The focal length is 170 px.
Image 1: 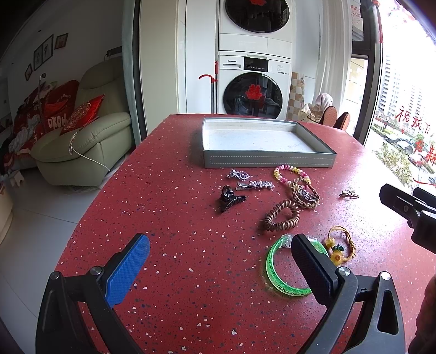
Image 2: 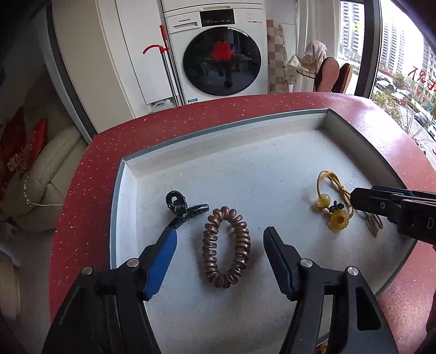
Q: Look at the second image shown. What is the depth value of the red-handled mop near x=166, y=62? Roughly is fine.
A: 64 centimeters or so.
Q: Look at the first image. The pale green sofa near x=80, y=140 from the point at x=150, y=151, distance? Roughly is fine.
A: approx 75 centimeters
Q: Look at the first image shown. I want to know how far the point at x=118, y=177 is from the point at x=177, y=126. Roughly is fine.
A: That's roughly 27 centimeters.
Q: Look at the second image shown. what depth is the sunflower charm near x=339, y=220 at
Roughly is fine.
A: Somewhere near 12 centimeters.
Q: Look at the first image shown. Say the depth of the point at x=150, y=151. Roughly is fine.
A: Close to 38 centimeters.
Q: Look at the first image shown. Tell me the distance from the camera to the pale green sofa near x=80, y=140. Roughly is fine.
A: It's 74 centimeters away.
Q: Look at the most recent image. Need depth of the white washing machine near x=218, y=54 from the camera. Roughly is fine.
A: I'd say 78 centimeters.
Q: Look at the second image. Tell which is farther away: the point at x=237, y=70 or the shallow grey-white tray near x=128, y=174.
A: The farther one is the point at x=237, y=70.
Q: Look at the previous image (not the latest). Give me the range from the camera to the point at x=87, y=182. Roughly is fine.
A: The depth is 91 centimeters.
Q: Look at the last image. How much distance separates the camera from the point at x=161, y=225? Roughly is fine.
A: 15 centimeters.
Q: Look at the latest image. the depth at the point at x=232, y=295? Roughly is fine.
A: 11 centimeters or so.
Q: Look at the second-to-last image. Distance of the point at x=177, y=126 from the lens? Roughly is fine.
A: The depth is 51 centimeters.
